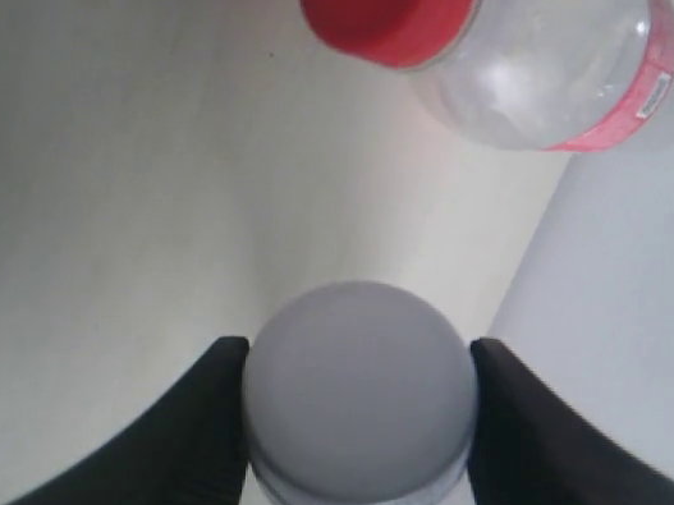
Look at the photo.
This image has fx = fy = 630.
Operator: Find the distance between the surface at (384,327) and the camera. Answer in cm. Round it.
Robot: 11
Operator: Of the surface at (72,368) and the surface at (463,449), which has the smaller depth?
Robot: surface at (463,449)
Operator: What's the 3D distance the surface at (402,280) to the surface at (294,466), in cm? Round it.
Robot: 18
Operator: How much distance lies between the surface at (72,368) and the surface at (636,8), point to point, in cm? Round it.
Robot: 16
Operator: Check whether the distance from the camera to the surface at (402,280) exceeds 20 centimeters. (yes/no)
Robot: Yes
